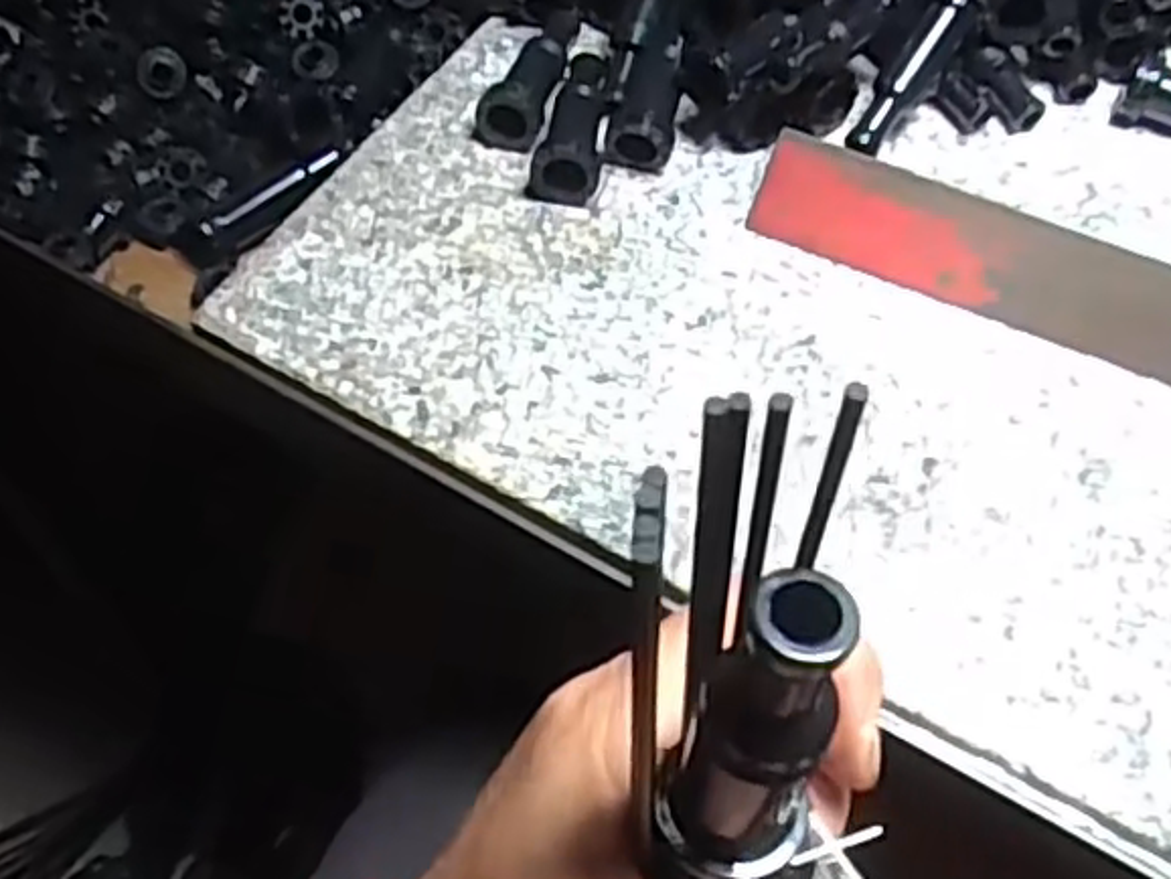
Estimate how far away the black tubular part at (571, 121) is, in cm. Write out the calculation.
Edge pixels: (590, 53), (556, 204)
Real size ≈ 5.6 cm
Size in pixels = √((590 − 556)² + (204 − 53)²) = 155 px
Focal length ≈ 1210 px
Depth = focal length × real size ÷ size in pixels = 1210 × 5.6 ÷ 155 = 43.7 cm
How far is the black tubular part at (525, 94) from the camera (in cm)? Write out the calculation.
Edge pixels: (540, 37), (497, 148)
Real size ≈ 4.4 cm
Size in pixels = √((540 − 497)² + (148 − 37)²) = 119 px
Depth = focal length × real size ÷ size in pixels = 1210 × 4.4 ÷ 119 = 44.7 cm
